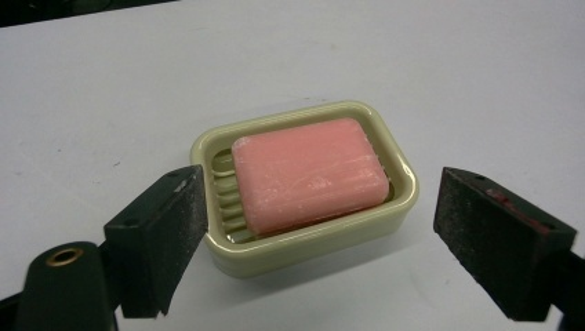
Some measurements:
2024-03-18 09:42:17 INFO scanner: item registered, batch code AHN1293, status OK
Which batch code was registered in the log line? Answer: The registered batch code was AHN1293.
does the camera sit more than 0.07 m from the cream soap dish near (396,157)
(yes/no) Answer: Yes
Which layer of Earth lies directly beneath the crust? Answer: The mantle
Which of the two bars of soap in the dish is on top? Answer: Neither, there's only one bar.
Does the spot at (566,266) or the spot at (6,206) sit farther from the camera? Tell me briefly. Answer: Farther: the spot at (6,206)
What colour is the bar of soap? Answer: The bar of soap is pink.
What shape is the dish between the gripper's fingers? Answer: The dish is a rectangle with rounded corners.
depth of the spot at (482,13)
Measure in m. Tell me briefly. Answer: Maybe 0.324 m.
